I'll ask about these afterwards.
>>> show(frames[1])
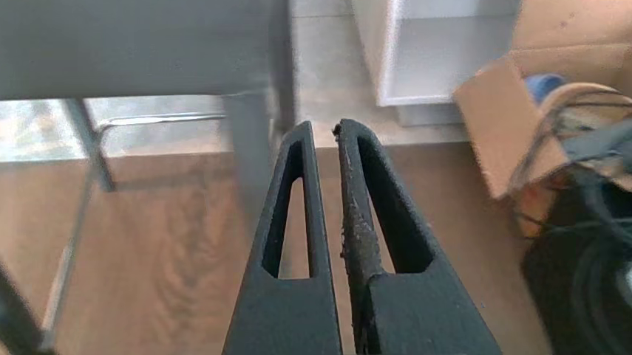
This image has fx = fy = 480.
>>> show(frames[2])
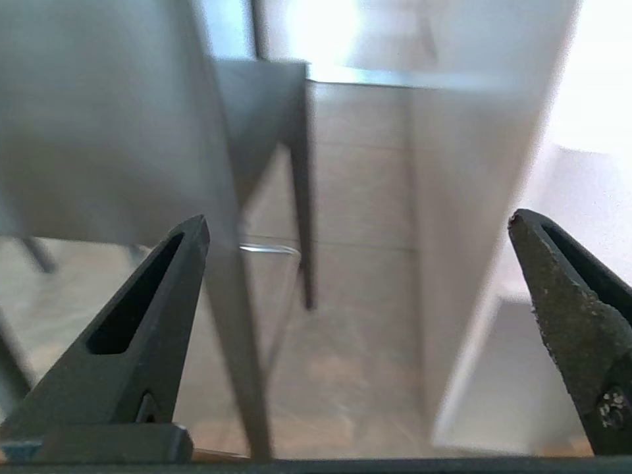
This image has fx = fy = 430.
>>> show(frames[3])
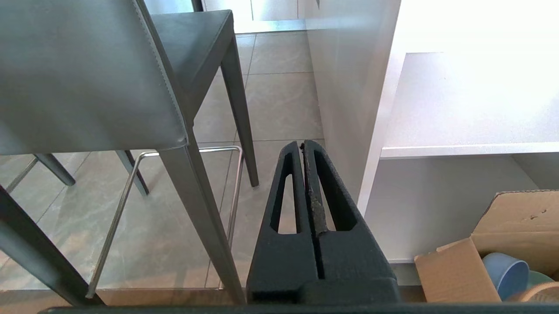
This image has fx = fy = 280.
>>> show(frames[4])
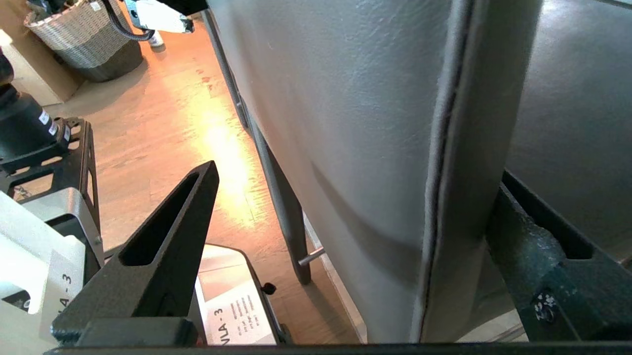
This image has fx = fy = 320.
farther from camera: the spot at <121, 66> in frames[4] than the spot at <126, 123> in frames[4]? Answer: yes
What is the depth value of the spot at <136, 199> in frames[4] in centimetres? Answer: 99.2 centimeters
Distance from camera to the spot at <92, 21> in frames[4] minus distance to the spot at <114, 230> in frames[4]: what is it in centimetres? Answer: 51.3 centimeters
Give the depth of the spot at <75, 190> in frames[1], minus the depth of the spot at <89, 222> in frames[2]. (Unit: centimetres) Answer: 55.7 centimeters
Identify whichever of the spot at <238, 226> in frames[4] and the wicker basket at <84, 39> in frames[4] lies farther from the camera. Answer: the wicker basket at <84, 39> in frames[4]
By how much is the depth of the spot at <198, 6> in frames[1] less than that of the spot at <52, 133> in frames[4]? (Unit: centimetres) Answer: 16.6 centimeters
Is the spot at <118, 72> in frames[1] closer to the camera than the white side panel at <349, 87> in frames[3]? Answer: yes
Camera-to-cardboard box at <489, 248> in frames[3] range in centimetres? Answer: 55.3 centimeters
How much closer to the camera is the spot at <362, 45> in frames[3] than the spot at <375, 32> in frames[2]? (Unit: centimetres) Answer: 148.6 centimeters
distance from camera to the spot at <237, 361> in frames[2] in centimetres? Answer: 45.9 centimeters
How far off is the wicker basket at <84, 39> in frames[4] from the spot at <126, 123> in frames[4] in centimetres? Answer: 50.4 centimeters
